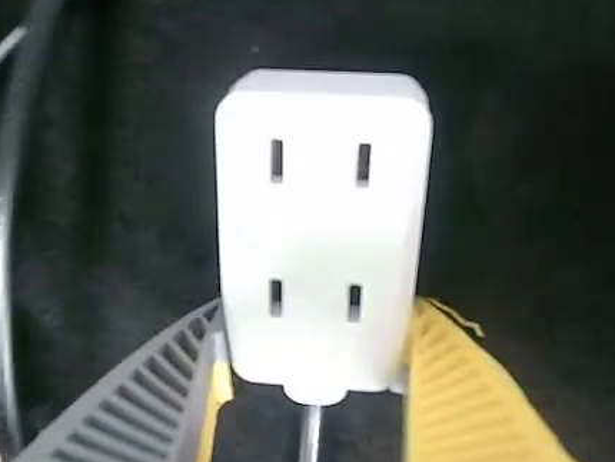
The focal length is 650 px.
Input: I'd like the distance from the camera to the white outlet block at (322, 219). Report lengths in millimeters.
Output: 93 mm.
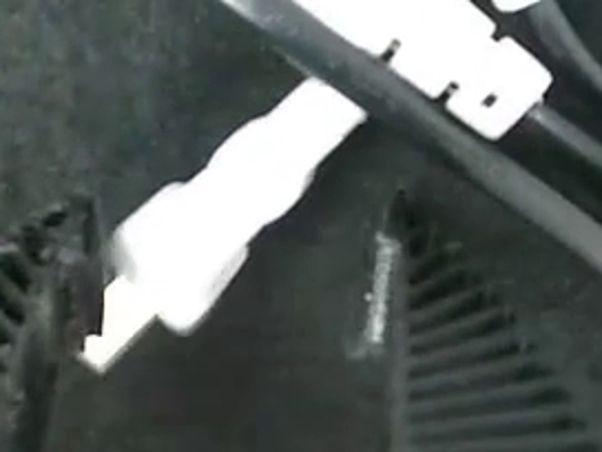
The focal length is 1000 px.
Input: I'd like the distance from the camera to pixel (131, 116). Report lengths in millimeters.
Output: 131 mm.
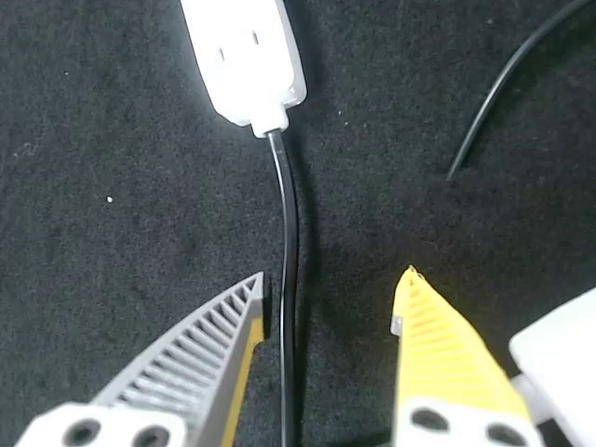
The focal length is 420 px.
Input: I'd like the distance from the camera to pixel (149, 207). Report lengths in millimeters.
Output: 160 mm.
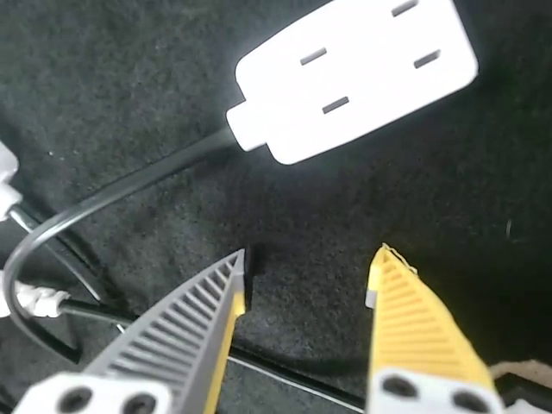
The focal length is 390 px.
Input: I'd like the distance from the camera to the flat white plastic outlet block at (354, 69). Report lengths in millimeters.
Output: 91 mm.
